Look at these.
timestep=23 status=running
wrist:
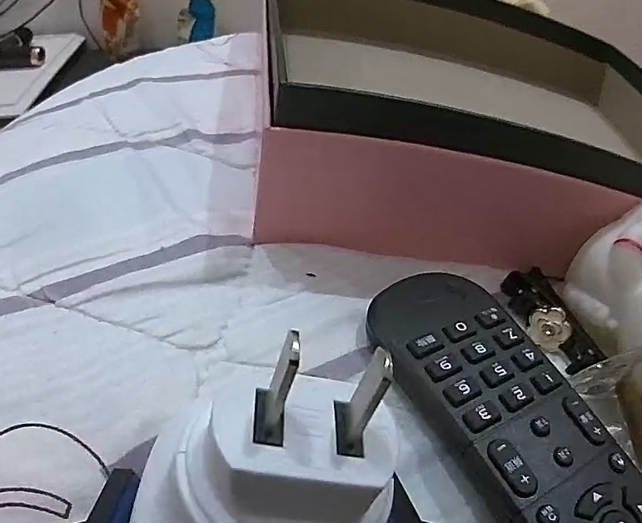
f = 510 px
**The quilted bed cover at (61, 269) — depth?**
~147 millimeters

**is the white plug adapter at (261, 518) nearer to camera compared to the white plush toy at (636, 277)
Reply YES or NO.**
YES

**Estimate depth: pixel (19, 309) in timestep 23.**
~133 millimeters

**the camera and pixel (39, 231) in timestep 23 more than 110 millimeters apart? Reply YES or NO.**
YES

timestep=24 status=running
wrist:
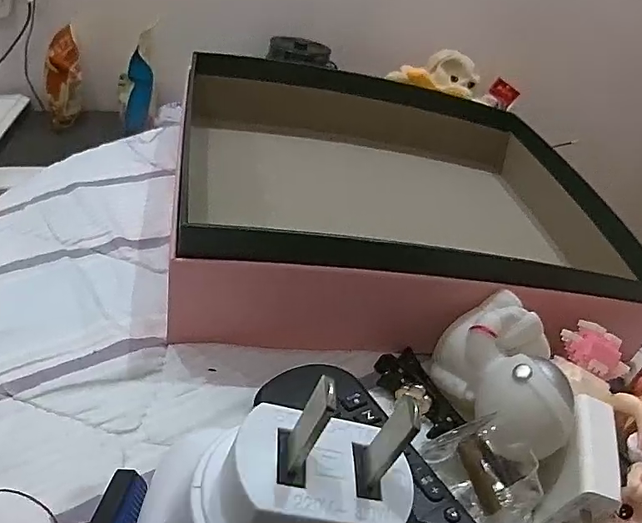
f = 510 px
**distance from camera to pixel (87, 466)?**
~152 millimeters

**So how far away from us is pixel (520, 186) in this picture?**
~416 millimeters

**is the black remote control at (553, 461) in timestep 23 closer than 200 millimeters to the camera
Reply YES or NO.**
YES

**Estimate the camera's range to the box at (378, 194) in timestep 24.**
~349 millimeters

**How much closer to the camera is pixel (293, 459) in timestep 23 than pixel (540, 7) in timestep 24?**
1042 millimeters

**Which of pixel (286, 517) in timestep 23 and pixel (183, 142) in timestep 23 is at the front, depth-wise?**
pixel (286, 517) in timestep 23

